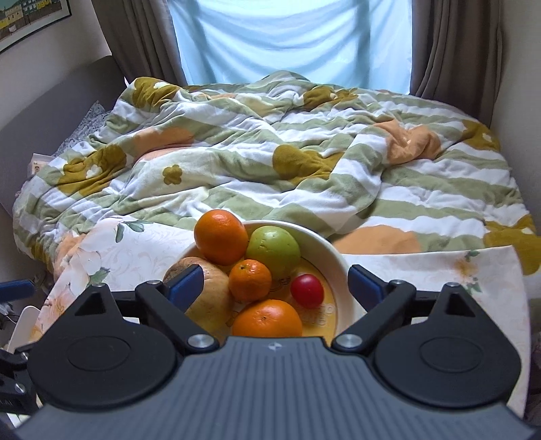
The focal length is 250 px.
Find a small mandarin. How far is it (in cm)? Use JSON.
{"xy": [250, 280], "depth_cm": 19.8}
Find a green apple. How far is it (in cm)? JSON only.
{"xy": [274, 250], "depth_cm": 23.1}
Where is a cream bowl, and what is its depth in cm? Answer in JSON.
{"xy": [333, 250], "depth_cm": 23.5}
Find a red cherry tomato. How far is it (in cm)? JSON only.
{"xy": [307, 290], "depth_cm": 21.8}
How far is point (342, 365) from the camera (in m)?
0.048
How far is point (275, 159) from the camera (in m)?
0.632
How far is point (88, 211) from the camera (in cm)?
67.7
